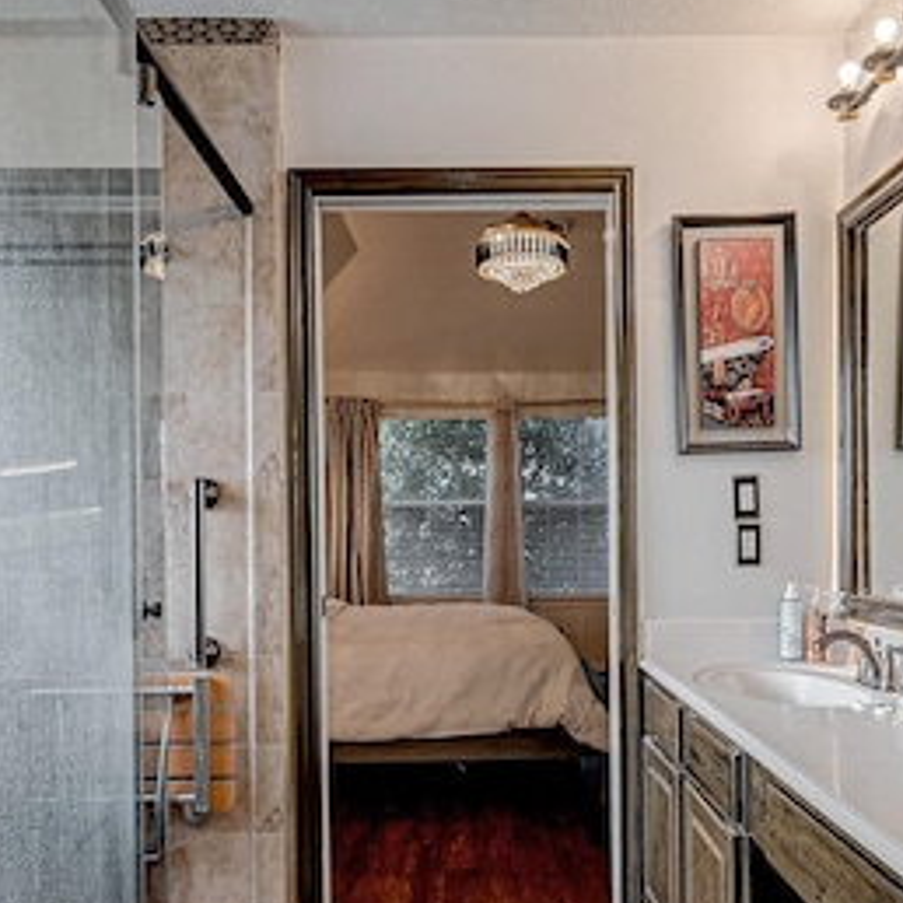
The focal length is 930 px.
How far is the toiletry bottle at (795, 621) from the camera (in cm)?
257.6
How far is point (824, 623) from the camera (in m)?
2.547
